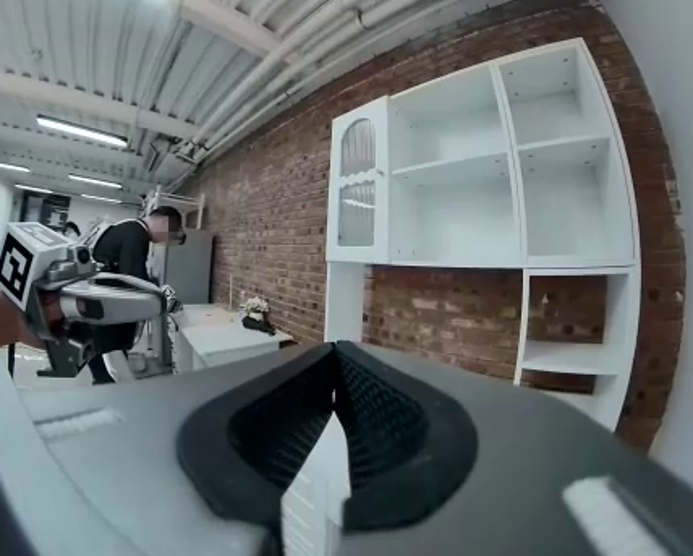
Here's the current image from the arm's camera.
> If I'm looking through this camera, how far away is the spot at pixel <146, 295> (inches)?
Around 8.6 inches
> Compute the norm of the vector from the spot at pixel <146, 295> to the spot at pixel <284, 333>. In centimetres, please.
Around 159.7 centimetres
